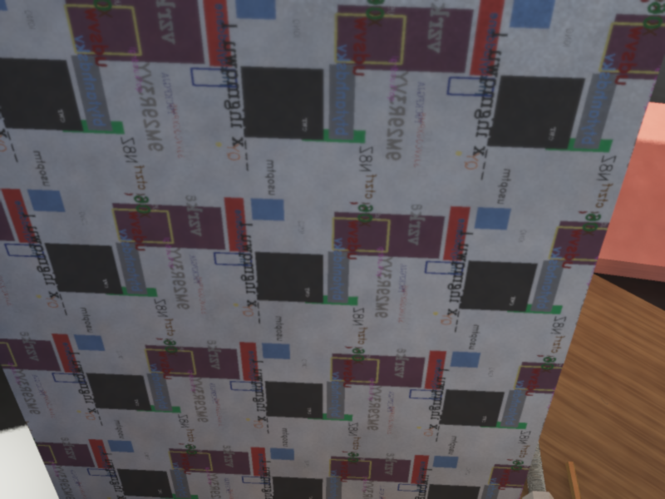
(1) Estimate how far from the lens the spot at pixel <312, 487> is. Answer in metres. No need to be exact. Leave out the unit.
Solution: 0.34
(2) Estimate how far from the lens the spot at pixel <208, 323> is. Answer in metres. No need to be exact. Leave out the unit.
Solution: 0.27
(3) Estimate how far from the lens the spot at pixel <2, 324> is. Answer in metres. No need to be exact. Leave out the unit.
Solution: 0.28
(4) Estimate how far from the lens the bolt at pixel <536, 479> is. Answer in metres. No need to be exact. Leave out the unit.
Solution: 0.38
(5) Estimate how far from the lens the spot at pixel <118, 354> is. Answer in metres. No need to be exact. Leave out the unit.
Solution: 0.29
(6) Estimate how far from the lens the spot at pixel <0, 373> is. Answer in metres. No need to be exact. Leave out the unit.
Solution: 0.43
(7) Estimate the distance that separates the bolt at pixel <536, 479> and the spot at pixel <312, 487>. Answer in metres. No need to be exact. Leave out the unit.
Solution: 0.11
